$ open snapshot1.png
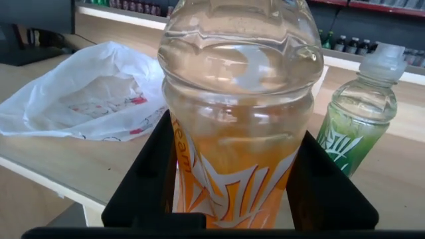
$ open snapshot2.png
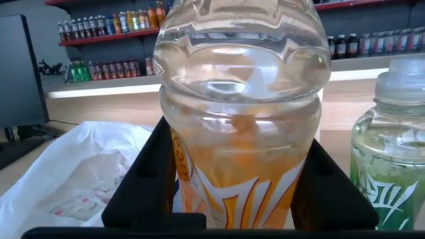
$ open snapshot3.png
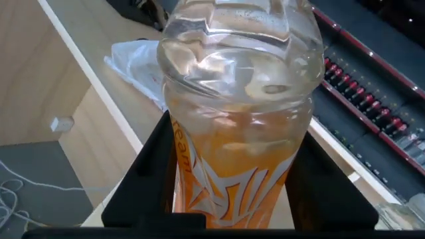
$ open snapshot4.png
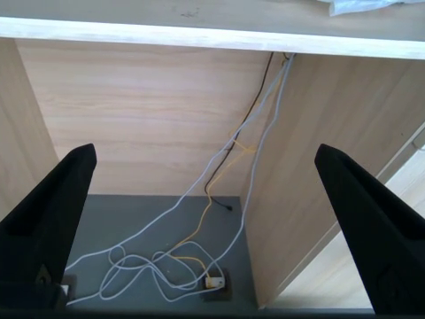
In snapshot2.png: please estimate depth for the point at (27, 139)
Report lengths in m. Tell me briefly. 0.765 m, roughly.
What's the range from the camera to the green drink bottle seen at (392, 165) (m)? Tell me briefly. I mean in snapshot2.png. About 0.195 m from the camera.
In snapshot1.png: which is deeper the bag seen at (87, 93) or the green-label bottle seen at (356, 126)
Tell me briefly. The bag, by depth.
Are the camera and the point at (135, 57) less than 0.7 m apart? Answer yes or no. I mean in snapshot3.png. yes
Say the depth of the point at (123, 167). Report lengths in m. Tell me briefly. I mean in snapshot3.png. It's 1.167 m away.
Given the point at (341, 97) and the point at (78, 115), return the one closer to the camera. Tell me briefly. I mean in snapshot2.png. The point at (341, 97) is nearer.
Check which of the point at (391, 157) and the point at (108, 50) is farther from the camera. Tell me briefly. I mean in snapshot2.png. The point at (108, 50), I'd say.
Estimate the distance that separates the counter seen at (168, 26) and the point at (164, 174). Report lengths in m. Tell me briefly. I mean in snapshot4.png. It comes to 0.996 m.
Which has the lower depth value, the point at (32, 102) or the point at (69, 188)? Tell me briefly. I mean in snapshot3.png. The point at (32, 102) is nearer the lens.
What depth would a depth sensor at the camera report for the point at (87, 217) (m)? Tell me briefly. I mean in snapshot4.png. About 1.207 m from the camera.
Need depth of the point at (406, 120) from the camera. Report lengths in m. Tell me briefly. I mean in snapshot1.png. 0.568 m or so.
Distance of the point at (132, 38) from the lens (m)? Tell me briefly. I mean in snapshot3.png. Roughly 0.660 m from the viewpoint.
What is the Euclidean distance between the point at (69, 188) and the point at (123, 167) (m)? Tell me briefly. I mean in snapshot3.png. I'd say 0.343 m.
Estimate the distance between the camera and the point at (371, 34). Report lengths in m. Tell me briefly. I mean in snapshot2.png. It's about 1.718 m away.
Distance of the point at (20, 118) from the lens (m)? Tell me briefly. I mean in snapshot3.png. It's roughly 1.068 m from the lens.
